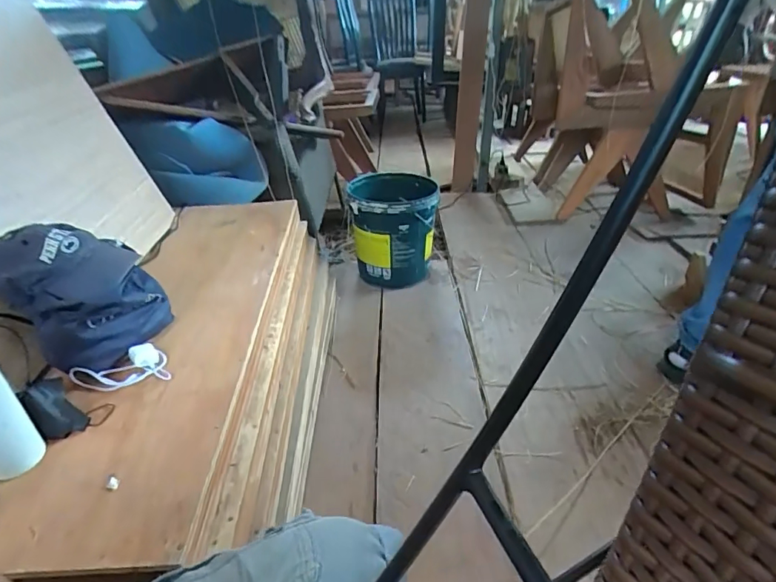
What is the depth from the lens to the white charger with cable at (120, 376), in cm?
79.3
